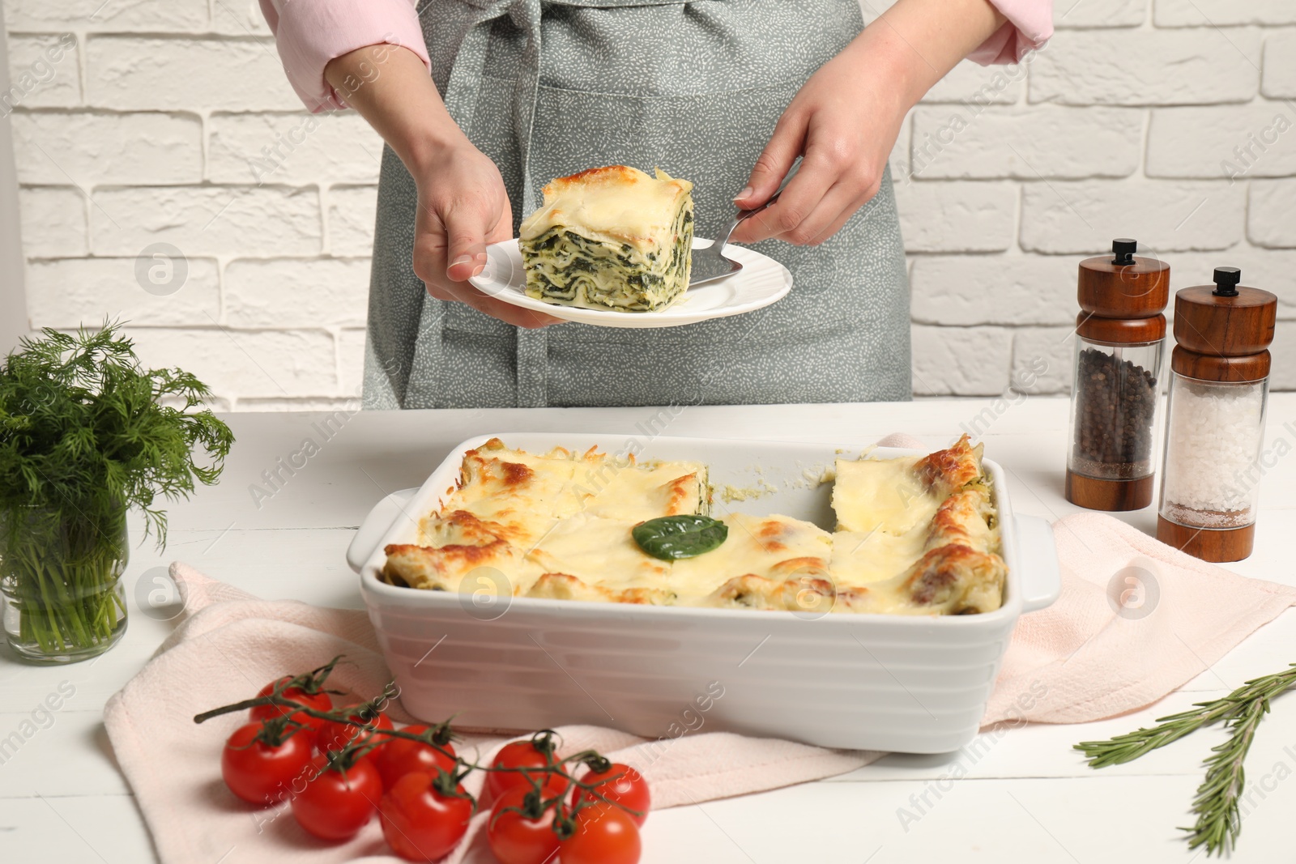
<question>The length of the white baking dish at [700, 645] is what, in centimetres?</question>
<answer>33.0 cm</answer>
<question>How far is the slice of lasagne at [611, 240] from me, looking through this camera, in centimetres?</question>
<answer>108.5 cm</answer>
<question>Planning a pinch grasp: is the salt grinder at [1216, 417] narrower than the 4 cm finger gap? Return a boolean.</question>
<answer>false</answer>
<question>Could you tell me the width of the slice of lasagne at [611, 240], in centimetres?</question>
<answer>8.8 cm</answer>
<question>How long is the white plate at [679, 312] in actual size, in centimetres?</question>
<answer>19.5 cm</answer>
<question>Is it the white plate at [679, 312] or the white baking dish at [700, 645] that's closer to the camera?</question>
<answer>the white baking dish</answer>
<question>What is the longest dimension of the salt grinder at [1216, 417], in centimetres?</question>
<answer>17.3 cm</answer>
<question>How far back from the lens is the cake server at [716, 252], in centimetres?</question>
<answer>115.2 cm</answer>
